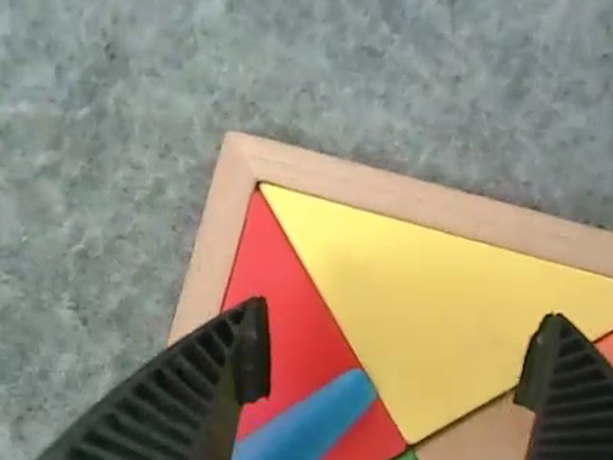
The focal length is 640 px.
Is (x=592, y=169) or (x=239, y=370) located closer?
(x=239, y=370)

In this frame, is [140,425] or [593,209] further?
[593,209]

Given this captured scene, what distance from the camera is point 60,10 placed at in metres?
0.166

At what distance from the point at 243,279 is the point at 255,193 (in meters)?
0.021

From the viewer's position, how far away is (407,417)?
0.510 feet

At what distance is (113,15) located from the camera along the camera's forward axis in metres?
0.166

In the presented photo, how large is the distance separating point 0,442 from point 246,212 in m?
0.084

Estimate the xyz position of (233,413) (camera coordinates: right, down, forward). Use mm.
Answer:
(-13, 33, 115)

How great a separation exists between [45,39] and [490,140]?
4.59 inches

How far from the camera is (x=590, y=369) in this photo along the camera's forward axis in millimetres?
109

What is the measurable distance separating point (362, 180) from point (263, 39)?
0.148ft

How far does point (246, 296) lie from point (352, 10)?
7.8cm

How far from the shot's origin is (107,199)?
0.538ft

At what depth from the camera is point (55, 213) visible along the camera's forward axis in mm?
164

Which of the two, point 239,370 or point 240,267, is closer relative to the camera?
point 239,370

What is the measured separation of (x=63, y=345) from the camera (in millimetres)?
163

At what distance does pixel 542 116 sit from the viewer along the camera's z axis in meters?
0.162

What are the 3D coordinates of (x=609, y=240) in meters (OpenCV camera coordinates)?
(0.073, 0.003, 0.155)

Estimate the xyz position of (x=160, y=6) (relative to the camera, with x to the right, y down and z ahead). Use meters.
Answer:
(-0.037, -0.057, 0.166)

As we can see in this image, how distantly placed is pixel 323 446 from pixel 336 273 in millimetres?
41

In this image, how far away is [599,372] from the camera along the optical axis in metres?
0.108
